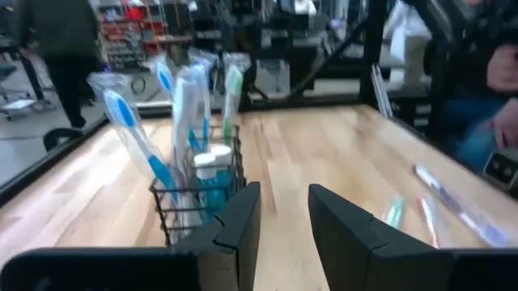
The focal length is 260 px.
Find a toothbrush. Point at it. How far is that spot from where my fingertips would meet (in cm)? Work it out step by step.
Where the fingertips would meet: at (285, 193), depth ≈ 11.0 cm
Toothbrush: at (119, 110), depth ≈ 20.1 cm
Ahead = object depth − fingertip depth = 20.1 − 11.0 = 9.1 cm
Right of the fingertips ≈ -12.0 cm
Down from the fingertips ≈ -4.8 cm
Total distance = √(ahead² + right² + down²) = √(9.1² + (-12.0)² + (-4.8)²) = 15.8 cm
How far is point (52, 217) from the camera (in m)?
0.377
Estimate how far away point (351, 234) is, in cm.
6.7
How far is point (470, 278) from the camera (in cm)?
3.6
